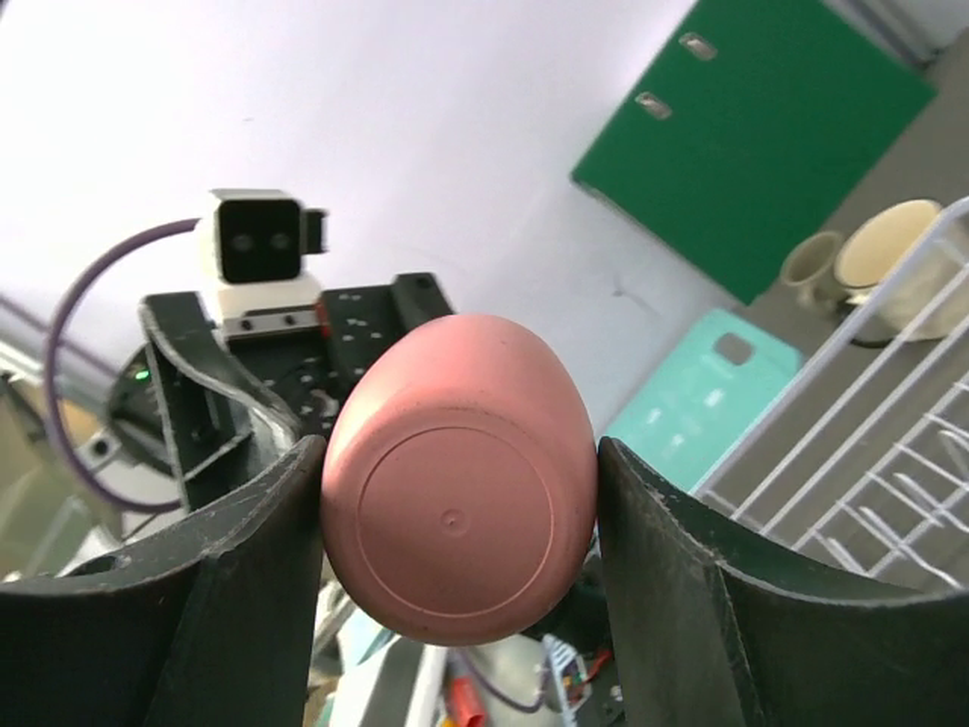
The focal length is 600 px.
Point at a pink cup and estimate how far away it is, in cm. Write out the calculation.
Location: (459, 514)
Edge pixels: (323, 480), (595, 480)
Apparent span = 595 - 323 = 272 px
Actual span ~ 5.2 cm
Depth = focal length * actual span / apparent span = 600 * 5.2 / 272 = 11.5 cm
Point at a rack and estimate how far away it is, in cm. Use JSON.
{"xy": [866, 496], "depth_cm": 46.1}
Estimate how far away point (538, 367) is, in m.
0.13
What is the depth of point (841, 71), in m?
0.67
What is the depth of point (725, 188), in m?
0.71
